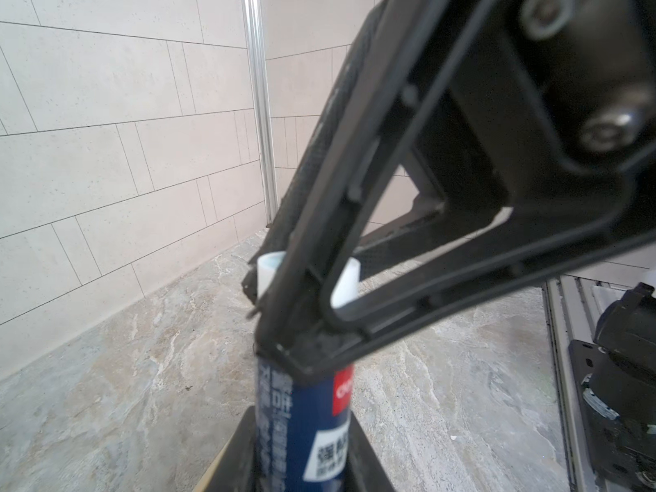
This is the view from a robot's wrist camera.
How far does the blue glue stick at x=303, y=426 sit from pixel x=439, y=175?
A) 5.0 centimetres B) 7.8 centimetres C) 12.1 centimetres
B) 7.8 centimetres
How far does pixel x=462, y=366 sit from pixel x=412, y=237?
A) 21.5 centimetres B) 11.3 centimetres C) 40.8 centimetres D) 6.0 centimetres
C) 40.8 centimetres
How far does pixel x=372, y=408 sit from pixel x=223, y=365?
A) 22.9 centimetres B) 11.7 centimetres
A) 22.9 centimetres
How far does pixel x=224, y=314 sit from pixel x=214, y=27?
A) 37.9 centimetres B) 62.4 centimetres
B) 62.4 centimetres
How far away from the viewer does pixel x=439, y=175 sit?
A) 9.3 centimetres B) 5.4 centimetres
A) 9.3 centimetres
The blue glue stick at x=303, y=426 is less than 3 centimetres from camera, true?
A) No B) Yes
A) No
